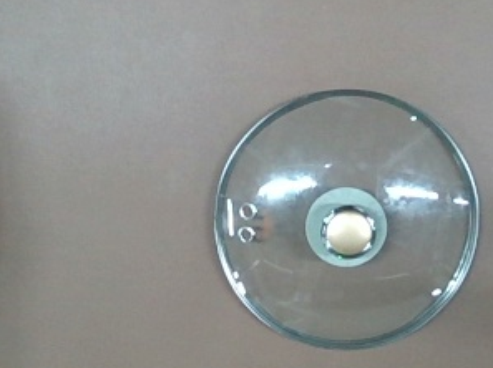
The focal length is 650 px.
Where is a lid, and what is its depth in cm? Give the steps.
Location: (347, 198)
Endpoints: (214, 218), (477, 218)
Size in pixels = 477 - 214 = 263 px
Physical size ≈ 24.1 cm
Distance = focal length · physical size / size in pixels = 650 · 24.1 / 263 = 59.6 cm
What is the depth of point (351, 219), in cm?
53.6
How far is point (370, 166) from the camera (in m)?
0.589
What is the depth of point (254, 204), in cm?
59.6
